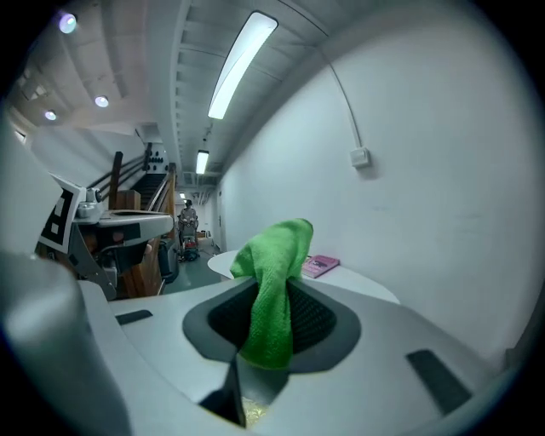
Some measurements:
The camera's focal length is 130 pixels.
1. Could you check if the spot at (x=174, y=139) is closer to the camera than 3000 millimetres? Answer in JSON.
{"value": true}
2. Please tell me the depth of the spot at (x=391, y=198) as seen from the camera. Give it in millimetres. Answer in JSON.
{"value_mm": 439}
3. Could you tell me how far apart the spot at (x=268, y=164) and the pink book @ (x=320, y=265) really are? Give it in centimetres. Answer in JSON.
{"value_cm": 104.3}
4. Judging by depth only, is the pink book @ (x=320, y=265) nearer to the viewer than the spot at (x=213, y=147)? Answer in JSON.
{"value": true}
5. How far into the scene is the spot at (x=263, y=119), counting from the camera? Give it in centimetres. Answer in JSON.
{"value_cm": 133.2}
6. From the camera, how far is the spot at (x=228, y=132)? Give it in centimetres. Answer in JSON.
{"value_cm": 192.0}
